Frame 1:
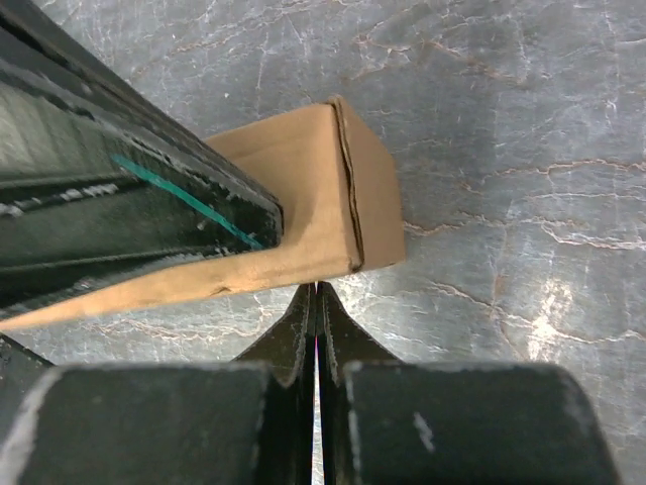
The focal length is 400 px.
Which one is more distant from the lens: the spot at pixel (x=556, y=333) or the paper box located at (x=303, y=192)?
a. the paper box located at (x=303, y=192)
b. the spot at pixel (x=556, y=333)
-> b
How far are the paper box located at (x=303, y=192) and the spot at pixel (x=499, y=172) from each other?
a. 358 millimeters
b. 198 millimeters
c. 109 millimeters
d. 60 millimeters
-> c
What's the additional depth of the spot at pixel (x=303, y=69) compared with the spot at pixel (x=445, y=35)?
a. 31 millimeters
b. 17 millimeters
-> a
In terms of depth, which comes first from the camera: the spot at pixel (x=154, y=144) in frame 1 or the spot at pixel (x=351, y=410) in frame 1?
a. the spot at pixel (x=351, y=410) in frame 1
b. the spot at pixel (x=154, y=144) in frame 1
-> a
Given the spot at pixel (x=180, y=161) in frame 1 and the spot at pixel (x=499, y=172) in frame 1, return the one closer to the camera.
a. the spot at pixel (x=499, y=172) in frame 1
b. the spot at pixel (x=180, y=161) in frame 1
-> b
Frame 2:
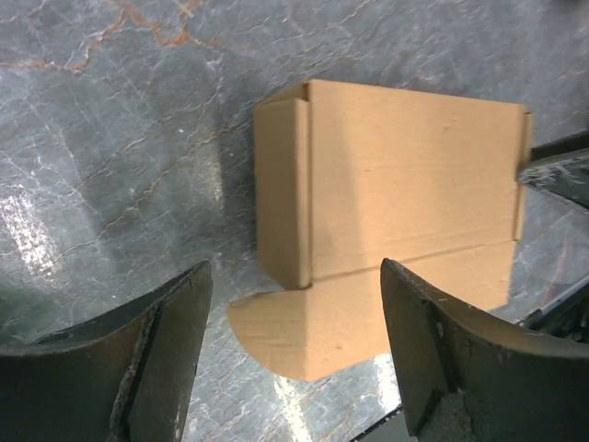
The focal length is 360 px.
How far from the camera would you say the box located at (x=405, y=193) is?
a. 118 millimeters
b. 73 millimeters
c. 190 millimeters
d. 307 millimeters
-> c
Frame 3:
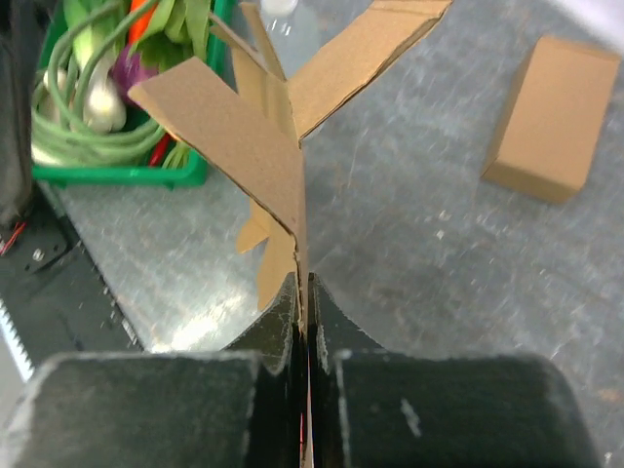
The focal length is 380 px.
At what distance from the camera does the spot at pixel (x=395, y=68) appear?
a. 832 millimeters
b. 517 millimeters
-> b
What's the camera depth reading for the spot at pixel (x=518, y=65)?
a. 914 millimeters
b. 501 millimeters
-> b
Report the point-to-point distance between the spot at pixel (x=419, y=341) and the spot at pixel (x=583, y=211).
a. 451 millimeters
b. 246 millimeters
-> b
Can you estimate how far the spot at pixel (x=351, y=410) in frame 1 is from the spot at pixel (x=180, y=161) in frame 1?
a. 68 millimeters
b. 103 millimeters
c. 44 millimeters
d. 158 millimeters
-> a
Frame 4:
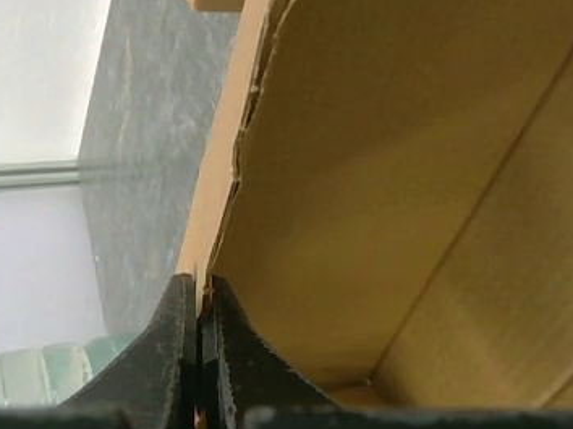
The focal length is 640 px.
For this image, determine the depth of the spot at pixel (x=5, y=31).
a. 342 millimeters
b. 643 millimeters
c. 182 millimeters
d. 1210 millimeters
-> b
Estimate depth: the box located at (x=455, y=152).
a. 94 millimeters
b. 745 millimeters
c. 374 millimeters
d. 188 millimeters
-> d
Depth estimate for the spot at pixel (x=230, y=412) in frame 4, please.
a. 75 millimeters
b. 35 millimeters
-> a
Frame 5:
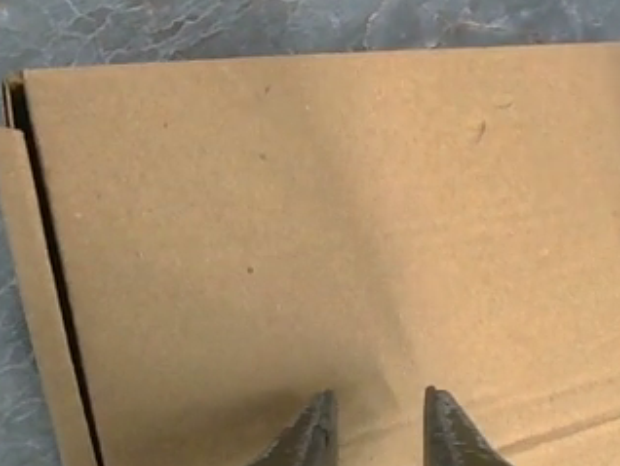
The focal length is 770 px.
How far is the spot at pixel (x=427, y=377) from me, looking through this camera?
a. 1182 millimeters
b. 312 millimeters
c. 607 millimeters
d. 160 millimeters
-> d
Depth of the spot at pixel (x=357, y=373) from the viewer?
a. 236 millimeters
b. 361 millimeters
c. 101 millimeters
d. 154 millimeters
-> d
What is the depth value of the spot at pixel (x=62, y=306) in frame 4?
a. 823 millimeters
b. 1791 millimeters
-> a
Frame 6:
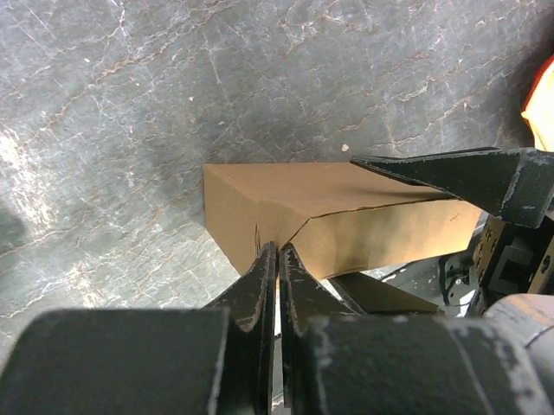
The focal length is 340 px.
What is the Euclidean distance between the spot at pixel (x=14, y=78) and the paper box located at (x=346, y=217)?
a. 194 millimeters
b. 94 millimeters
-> a
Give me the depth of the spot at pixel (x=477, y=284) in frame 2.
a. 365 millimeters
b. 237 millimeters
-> b
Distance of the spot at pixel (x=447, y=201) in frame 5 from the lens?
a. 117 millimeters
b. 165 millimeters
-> b
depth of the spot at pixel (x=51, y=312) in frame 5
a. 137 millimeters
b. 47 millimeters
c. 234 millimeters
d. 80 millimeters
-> a
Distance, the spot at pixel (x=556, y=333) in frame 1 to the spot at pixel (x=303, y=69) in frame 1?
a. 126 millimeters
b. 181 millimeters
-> b
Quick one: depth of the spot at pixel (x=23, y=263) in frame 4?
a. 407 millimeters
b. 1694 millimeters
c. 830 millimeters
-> c
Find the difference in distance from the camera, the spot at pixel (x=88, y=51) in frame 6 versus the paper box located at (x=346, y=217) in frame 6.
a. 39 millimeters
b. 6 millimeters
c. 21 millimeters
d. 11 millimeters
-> a
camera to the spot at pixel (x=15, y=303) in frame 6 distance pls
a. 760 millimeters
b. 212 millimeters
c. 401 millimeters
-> b
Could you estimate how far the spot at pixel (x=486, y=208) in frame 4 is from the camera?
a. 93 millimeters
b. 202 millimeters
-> b
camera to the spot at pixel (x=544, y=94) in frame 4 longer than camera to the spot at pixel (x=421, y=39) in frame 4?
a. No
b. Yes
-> b
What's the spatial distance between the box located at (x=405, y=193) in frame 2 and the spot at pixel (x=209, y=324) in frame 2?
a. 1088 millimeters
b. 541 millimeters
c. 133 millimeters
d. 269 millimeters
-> c
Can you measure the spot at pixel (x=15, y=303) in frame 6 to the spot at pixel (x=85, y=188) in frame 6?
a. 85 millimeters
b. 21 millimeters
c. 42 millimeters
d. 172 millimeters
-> a
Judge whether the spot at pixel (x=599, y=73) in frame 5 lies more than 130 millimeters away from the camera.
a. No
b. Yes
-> b
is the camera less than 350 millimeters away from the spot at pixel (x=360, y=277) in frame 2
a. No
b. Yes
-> b
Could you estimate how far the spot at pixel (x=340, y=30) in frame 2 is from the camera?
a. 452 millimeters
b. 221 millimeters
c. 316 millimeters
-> b
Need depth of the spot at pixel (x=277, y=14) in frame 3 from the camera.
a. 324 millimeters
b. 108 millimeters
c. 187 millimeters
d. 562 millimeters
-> d
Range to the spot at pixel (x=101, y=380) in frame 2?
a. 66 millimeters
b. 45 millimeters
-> a
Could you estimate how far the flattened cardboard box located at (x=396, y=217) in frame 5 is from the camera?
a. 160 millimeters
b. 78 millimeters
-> a
